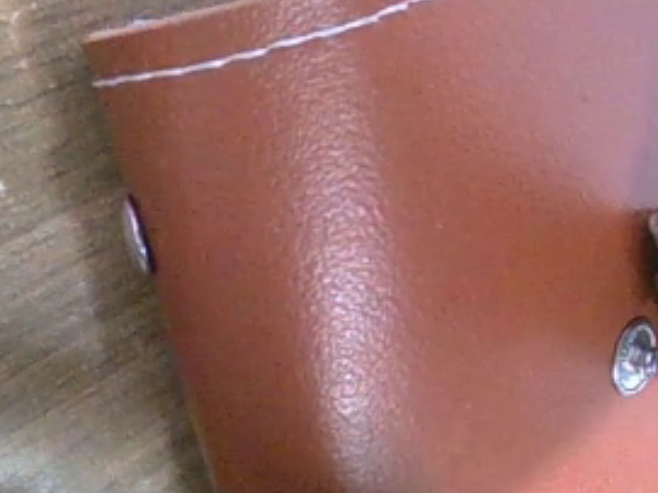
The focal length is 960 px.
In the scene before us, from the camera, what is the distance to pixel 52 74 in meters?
0.08

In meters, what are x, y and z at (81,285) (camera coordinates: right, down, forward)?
(-0.021, 0.003, 0.081)

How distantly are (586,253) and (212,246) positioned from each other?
0.04 metres

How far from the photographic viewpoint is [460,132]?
0.09 meters

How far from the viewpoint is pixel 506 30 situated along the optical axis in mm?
88

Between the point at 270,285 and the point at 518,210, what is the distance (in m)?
0.03

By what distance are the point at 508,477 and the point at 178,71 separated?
0.179ft

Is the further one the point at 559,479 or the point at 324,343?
the point at 559,479

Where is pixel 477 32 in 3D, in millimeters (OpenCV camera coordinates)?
(13, -19, 85)

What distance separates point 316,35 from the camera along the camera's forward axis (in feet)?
0.24

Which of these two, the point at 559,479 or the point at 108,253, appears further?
the point at 559,479

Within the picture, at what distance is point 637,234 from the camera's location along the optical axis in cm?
10.7

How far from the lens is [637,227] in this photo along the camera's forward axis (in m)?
0.11

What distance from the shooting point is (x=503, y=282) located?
9.3 centimetres

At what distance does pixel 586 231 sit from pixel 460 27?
2.9 centimetres

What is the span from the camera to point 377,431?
0.276 feet

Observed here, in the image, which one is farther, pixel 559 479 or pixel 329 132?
pixel 559 479

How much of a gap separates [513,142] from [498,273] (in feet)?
0.04

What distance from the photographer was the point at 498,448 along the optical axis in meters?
0.10

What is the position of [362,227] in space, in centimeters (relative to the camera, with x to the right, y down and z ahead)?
(0.3, -0.2, 7.9)
